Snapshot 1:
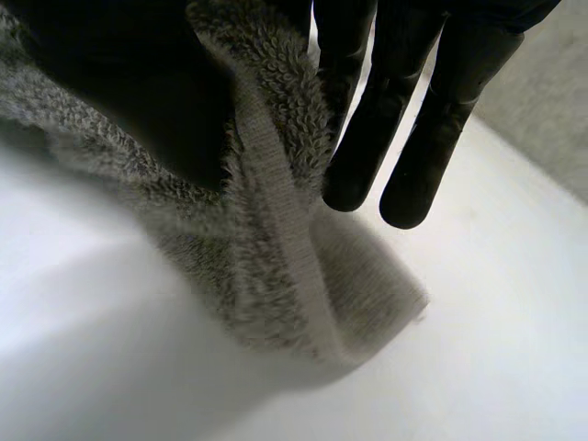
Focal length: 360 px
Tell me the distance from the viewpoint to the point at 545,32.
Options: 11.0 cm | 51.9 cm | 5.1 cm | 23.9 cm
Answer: 51.9 cm
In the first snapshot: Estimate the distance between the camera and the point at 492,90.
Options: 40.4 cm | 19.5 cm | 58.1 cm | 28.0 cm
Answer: 58.1 cm
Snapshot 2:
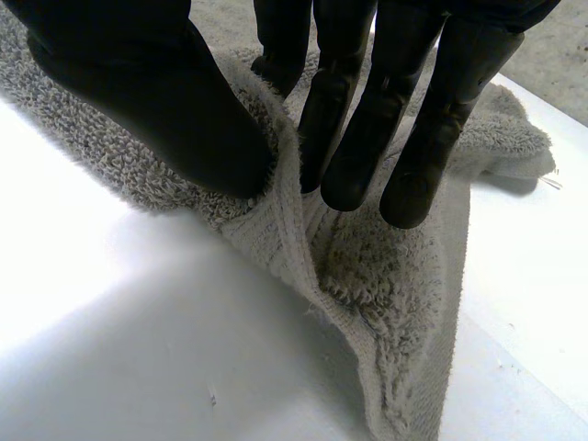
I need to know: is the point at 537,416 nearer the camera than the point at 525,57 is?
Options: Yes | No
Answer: Yes
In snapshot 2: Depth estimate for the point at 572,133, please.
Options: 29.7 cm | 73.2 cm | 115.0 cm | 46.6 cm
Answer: 46.6 cm
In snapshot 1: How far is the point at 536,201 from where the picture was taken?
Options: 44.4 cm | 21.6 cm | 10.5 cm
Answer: 44.4 cm
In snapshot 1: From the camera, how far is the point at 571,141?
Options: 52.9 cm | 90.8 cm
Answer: 52.9 cm
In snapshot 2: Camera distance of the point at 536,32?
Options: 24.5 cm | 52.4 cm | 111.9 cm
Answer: 52.4 cm
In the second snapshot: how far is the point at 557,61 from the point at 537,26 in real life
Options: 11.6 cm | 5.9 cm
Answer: 5.9 cm
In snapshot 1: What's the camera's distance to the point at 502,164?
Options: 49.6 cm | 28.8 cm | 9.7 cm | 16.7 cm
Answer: 49.6 cm
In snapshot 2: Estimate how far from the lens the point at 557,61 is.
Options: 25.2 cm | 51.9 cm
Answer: 51.9 cm
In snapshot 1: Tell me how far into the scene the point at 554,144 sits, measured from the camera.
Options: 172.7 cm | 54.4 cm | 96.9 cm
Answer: 54.4 cm
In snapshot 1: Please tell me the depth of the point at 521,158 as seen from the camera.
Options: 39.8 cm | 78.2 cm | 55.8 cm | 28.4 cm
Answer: 55.8 cm
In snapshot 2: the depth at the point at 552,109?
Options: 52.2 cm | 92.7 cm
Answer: 52.2 cm
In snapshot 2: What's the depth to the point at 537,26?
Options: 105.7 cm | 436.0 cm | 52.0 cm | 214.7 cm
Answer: 52.0 cm
